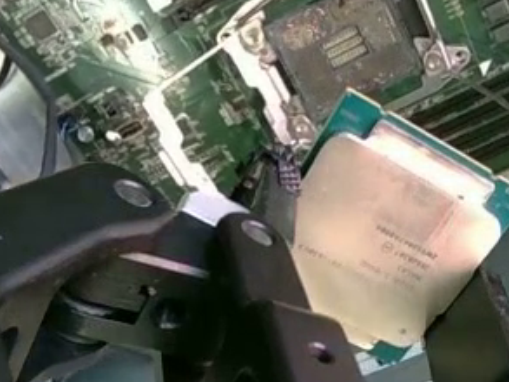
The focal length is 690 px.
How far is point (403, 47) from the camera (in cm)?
31.9
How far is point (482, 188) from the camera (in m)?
0.146
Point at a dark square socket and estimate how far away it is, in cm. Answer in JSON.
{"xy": [346, 40], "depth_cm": 31.9}
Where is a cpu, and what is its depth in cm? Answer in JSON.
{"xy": [407, 240], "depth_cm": 14.7}
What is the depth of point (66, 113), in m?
0.340
